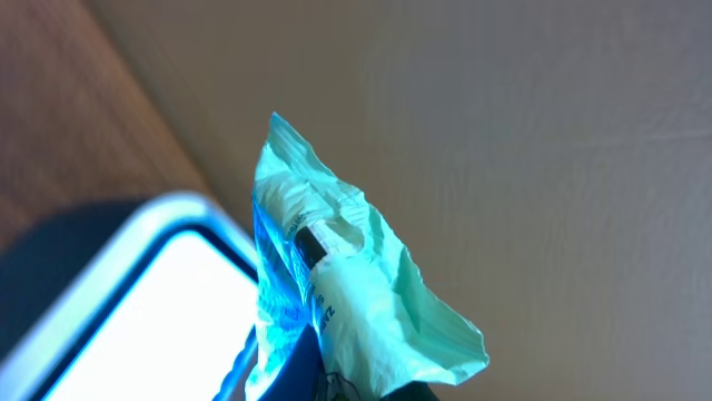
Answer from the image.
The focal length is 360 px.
- I want to know how far the spot at pixel (493, 345) is from the camera.
(a) 33.8 centimetres
(b) 17.8 centimetres
- a
- the spot at pixel (211, 240) vs the spot at pixel (670, 194), which is further away
(a) the spot at pixel (211, 240)
(b) the spot at pixel (670, 194)
- b
- The spot at pixel (434, 205) or the spot at pixel (344, 61): which one is farther away from the camera?
(a) the spot at pixel (434, 205)
(b) the spot at pixel (344, 61)
- a
- From this vantage point, how far off is the spot at pixel (217, 235)?
(a) 8.4 centimetres
(b) 3.1 centimetres
(c) 13.7 centimetres
(d) 5.1 centimetres
- c
- What depth would a depth sensor at the camera report for the spot at pixel (227, 321)?
(a) 14.7 centimetres
(b) 6.9 centimetres
(c) 31.0 centimetres
- a
